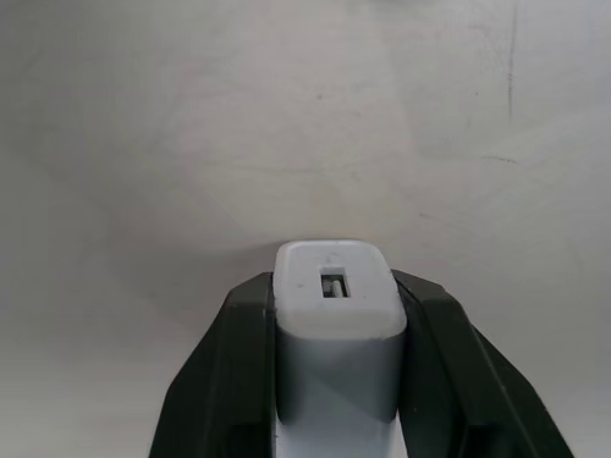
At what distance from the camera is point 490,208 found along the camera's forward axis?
0.102 metres

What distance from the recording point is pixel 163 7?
0.260 feet

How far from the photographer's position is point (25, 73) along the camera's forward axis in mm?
81

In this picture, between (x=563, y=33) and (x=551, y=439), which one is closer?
(x=551, y=439)

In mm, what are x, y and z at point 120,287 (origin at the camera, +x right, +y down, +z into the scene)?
(-40, 13, 103)

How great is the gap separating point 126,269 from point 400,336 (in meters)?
0.059

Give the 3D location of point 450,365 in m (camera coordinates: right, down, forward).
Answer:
(0.020, 0.019, 0.066)

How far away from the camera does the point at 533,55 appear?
0.088 meters

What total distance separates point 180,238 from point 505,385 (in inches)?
2.59

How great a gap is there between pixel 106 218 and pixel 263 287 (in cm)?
3.7

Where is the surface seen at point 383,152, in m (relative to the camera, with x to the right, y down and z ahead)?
(0.015, -0.015, 0.095)

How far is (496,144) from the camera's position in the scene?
9.6 centimetres

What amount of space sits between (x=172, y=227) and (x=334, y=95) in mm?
41

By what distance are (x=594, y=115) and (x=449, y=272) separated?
0.135 ft

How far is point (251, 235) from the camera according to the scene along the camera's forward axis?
10.0 centimetres

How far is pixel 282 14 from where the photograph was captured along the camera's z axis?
0.082m

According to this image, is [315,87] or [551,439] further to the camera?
[315,87]

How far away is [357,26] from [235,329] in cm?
5.5

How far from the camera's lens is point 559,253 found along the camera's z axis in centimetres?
10.7

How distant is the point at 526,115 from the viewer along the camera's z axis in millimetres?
93

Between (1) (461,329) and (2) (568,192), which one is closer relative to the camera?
(1) (461,329)
